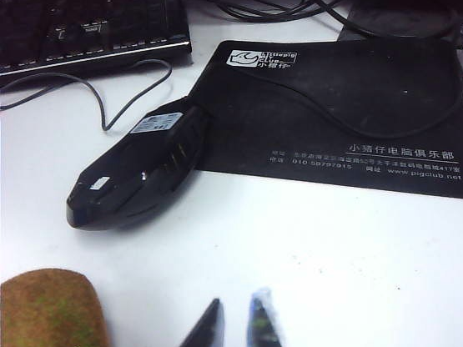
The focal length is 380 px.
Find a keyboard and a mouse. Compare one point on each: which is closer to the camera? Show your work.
Keyboard: pixel (84, 27), depth ≈ 39.9 cm
Mouse: pixel (132, 179), depth ≈ 22.0 cm
Comparison: 22.0 < 39.9
Closer: mouse
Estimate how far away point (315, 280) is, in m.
0.220
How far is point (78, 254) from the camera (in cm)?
24.0
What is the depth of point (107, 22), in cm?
40.4
